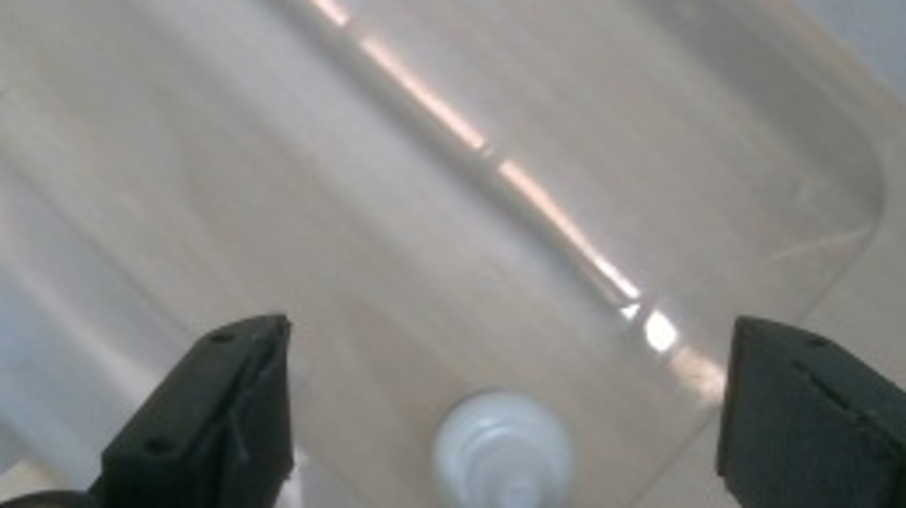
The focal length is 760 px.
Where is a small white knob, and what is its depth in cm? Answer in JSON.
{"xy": [501, 450], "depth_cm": 21.5}
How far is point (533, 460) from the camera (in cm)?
21.5
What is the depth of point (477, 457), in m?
0.215
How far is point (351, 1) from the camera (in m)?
0.221
